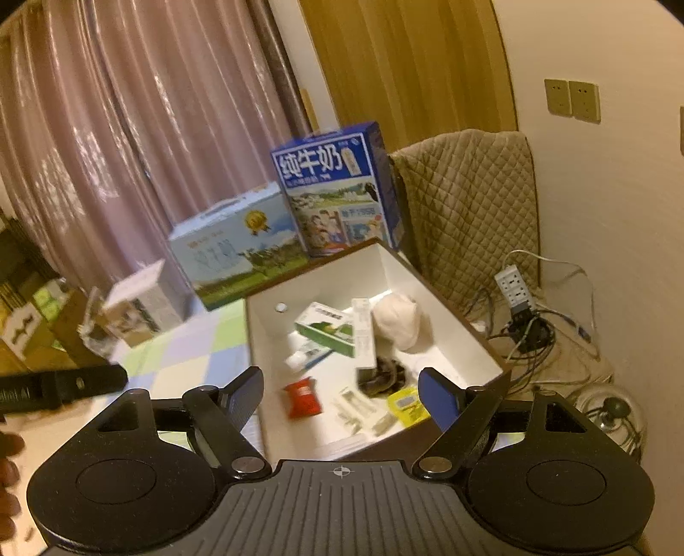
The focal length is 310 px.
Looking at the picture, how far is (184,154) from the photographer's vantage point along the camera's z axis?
131.0cm

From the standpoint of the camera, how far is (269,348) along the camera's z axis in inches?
20.91

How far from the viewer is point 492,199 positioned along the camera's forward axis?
755 millimetres

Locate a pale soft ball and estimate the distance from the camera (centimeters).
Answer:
(398, 321), 44.1 centimeters

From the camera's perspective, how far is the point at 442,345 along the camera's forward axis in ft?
1.44

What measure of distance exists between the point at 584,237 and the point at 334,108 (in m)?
0.69

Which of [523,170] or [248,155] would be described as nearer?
[523,170]

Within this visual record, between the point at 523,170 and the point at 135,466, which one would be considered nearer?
the point at 135,466

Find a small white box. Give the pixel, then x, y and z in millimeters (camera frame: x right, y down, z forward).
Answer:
[141, 304], at (-471, 18, 655)

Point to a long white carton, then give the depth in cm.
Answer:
[364,334], 44.0 cm

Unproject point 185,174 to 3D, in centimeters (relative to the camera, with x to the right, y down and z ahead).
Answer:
(-76.6, -60.5, 137.2)

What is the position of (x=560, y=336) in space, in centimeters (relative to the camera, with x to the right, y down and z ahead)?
(61.7, 11.2, 74.1)

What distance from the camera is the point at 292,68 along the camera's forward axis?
1164 mm

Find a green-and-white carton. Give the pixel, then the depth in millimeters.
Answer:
(327,327), 506 millimeters

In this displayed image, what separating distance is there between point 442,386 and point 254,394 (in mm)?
68

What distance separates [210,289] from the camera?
27.46 inches

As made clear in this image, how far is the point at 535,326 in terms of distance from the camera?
76.4 cm

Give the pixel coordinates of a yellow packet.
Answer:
(406, 404)

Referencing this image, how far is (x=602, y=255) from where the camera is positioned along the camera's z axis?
1.908 feet

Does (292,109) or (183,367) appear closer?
(183,367)

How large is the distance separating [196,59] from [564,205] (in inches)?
62.30

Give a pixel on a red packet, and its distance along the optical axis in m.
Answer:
(304, 398), 0.440 m

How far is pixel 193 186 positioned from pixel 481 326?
142.0 cm
